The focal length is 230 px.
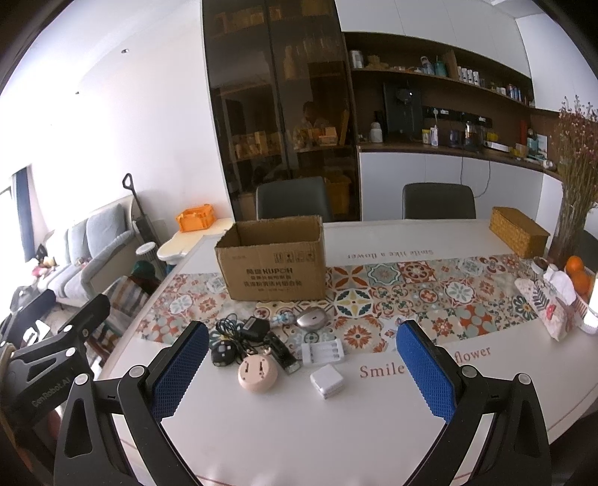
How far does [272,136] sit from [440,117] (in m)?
1.23

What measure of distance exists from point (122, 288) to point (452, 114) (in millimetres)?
2163

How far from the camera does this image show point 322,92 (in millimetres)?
1099

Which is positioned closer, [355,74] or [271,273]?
[271,273]

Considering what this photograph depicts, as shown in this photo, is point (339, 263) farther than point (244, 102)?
No

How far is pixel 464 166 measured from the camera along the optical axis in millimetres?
1054

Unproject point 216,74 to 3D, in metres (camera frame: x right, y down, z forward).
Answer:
(-0.532, -1.130, 1.011)

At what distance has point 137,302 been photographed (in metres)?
0.62

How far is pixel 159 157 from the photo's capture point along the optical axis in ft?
5.39

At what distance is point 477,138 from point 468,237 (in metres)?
1.05

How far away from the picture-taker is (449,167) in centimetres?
108.3

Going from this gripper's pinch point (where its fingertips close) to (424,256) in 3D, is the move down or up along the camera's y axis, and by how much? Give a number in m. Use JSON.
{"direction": "up", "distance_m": 0.039}

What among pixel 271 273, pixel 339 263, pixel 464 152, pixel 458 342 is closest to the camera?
pixel 458 342

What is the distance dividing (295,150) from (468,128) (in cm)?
122.4

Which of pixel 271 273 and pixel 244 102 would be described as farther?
pixel 244 102

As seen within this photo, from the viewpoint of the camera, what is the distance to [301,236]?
59.9 cm

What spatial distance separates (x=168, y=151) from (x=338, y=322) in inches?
78.52

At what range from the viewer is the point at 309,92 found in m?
1.10

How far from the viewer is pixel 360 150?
1132 millimetres

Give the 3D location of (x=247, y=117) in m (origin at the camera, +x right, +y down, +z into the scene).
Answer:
(-0.342, -0.861, 1.208)

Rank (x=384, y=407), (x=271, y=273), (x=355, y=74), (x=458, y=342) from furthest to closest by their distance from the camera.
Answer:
(x=355, y=74) > (x=271, y=273) > (x=458, y=342) > (x=384, y=407)

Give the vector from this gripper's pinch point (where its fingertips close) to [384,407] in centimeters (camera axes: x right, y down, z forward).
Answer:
(12.7, 19.8, 15.8)

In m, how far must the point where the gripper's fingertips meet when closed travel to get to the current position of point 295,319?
0.37

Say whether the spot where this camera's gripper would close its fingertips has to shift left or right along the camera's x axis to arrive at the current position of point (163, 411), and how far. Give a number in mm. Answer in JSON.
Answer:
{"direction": "left", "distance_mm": 53}

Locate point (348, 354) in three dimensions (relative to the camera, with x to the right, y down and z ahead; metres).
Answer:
(0.083, 0.177, 0.391)

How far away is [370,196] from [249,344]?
1099mm

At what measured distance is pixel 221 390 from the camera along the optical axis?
34.4cm
